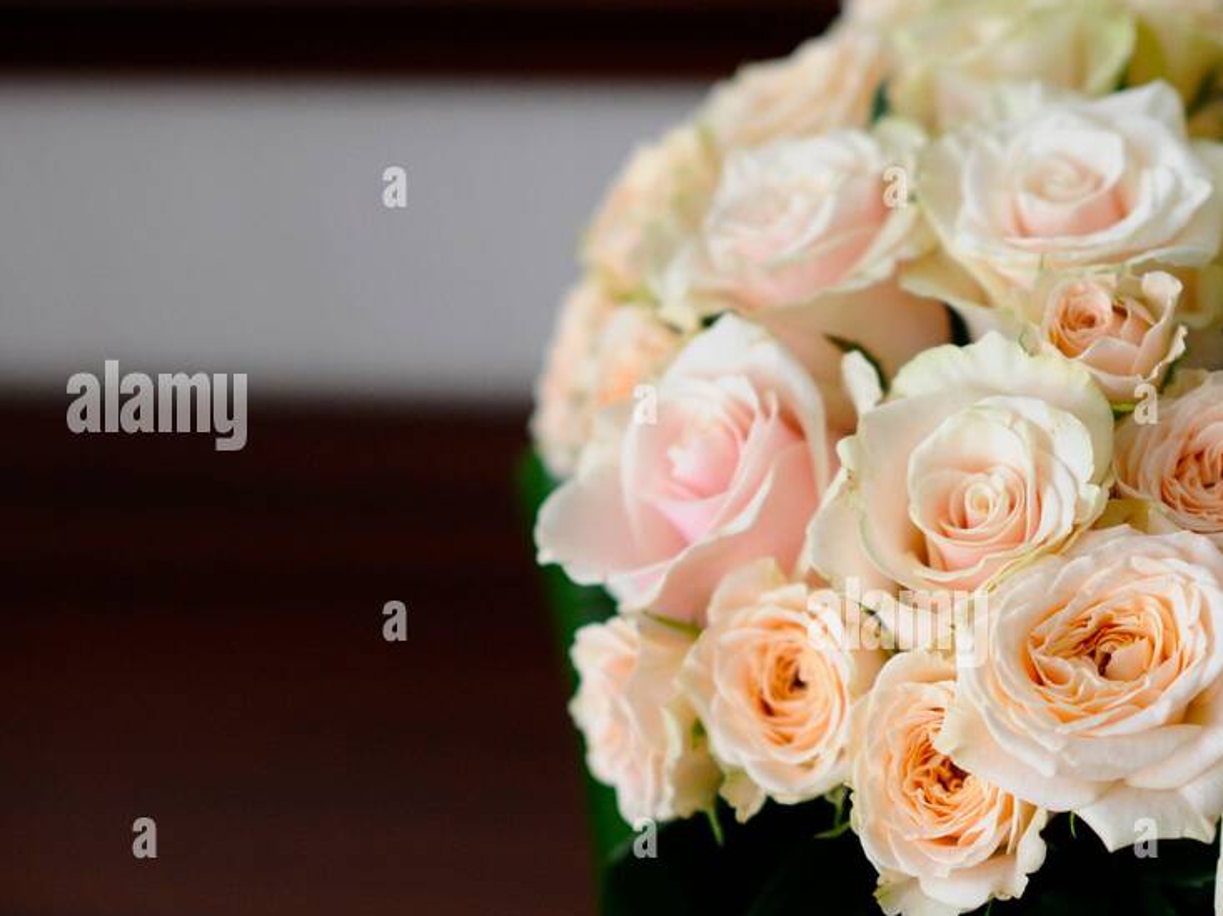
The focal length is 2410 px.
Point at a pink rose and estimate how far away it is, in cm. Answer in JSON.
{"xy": [696, 478], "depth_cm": 47.8}
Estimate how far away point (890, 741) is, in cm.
45.2
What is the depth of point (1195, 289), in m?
0.481
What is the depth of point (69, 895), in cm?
71.6
